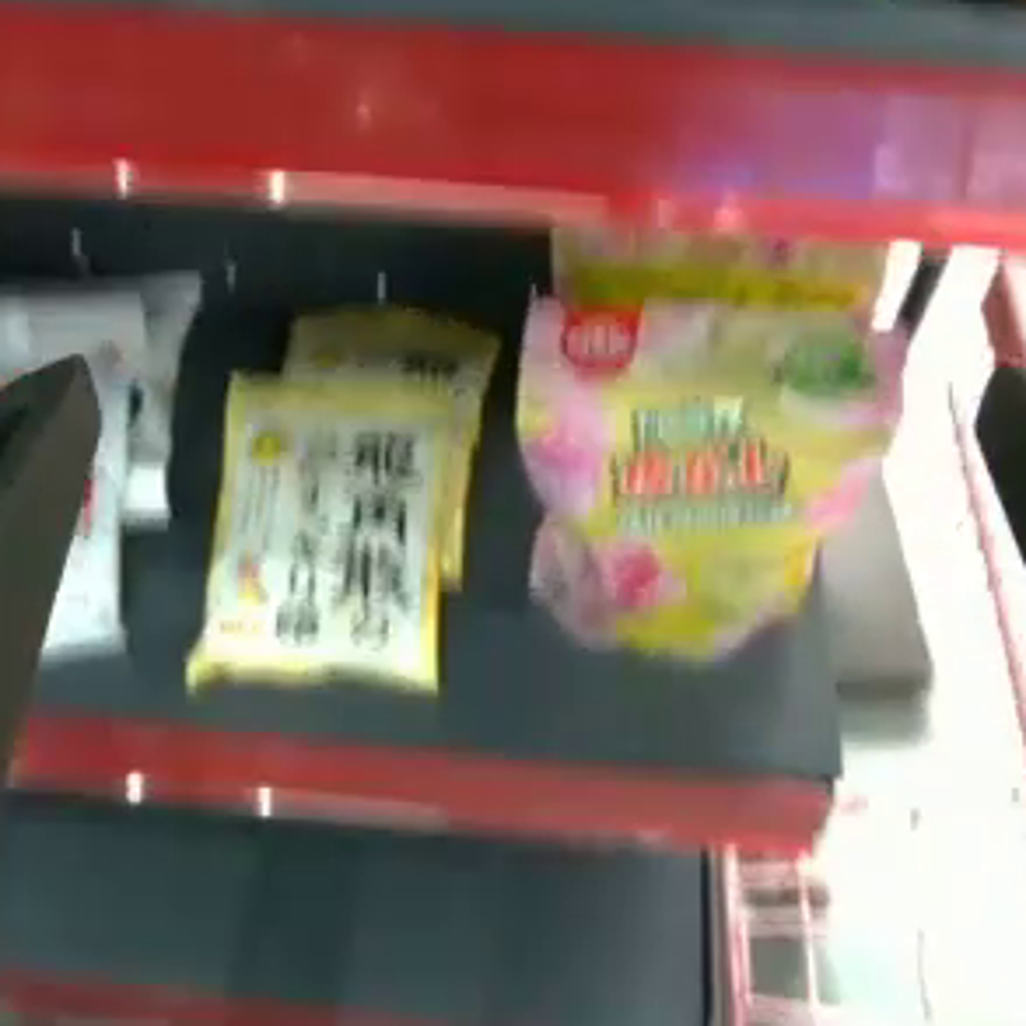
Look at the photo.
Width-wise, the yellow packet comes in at 12.1 cm.
